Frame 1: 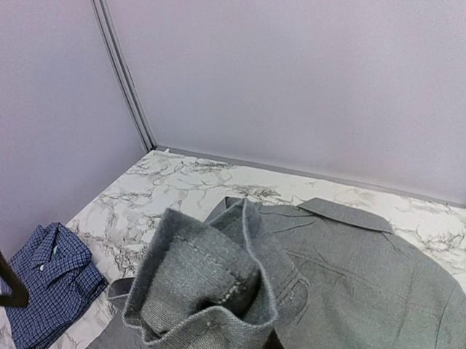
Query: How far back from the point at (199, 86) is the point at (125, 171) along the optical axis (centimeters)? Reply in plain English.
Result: It's 19.4 centimeters deeper.
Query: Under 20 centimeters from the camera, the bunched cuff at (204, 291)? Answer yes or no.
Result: yes
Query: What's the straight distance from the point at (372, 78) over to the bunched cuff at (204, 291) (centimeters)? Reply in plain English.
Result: My estimate is 39.8 centimeters.
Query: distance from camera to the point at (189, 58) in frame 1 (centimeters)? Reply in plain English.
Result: The camera is 51.1 centimeters from the point at (189, 58) in frame 1.
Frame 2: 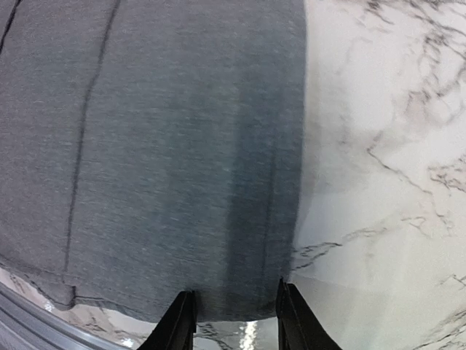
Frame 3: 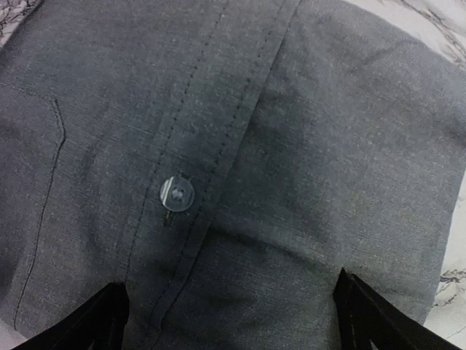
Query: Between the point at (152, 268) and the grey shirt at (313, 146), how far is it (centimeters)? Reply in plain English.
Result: Somewhere around 8.4 centimeters.
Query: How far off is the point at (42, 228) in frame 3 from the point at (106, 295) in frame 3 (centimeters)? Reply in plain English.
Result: 4.3 centimeters or so.
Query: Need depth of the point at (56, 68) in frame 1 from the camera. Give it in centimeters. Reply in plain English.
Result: I'd estimate 49.1 centimeters.
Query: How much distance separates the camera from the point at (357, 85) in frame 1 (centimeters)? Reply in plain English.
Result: Close to 35.3 centimeters.
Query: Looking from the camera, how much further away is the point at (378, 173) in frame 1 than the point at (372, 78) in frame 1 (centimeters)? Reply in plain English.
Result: Roughly 8.7 centimeters farther from the camera.
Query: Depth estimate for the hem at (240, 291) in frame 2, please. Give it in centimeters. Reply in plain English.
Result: 10.3 centimeters or so.
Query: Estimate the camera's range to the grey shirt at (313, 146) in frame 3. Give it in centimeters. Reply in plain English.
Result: Maybe 10.4 centimeters.
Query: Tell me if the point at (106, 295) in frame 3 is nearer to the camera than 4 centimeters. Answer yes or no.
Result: no
